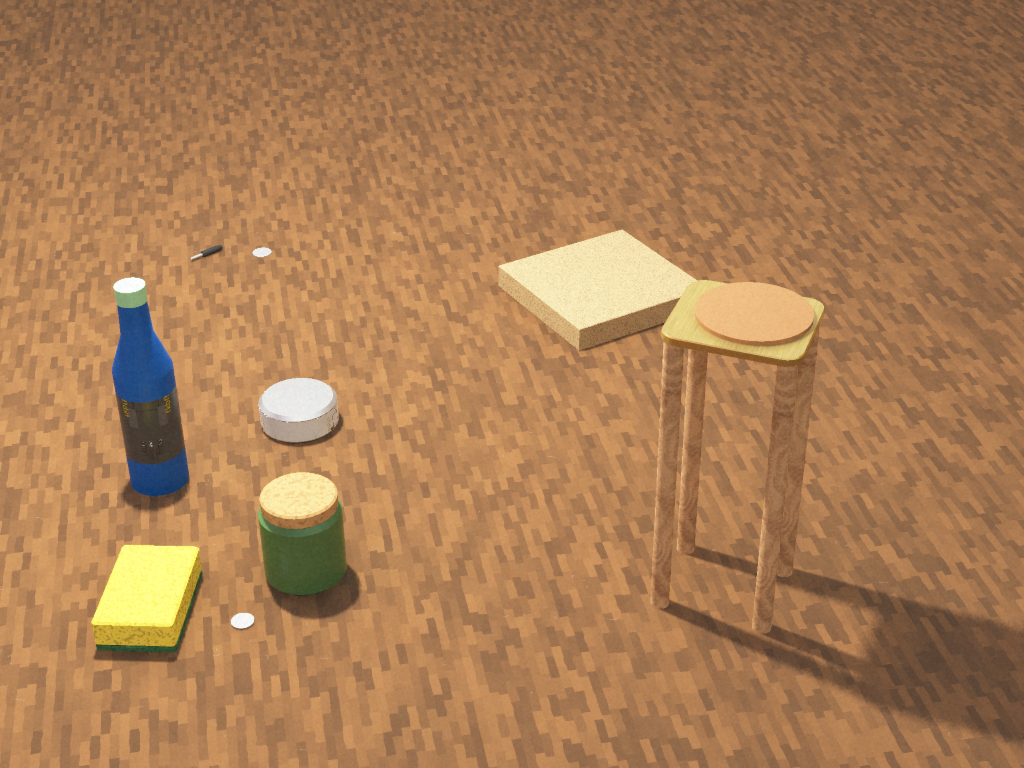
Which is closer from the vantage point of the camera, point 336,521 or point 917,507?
point 336,521

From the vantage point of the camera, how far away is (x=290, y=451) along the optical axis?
1.689m

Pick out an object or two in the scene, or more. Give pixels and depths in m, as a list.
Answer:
- can (298, 410): 1.692 m
- coaster (754, 313): 1.333 m

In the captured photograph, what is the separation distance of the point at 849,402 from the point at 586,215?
545 millimetres

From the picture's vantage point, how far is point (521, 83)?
2562 millimetres

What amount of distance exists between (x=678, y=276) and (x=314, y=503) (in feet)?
2.209

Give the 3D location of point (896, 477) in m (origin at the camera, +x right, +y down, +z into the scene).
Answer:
(0.400, 0.097, 1.640)

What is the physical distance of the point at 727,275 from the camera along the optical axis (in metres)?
2.010

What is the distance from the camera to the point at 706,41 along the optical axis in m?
2.716

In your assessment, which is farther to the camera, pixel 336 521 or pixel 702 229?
pixel 702 229

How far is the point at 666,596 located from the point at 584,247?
2.186 ft

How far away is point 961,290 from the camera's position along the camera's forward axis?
1.972 meters

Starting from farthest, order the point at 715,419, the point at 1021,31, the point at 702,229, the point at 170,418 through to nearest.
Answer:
1. the point at 1021,31
2. the point at 702,229
3. the point at 715,419
4. the point at 170,418

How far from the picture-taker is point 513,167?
7.514 ft

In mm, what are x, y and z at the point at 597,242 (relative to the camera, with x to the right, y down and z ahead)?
(110, -182, 2025)

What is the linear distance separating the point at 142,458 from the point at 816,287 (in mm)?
871

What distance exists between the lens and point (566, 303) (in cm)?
189.2

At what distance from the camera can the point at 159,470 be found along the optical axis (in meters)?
1.608
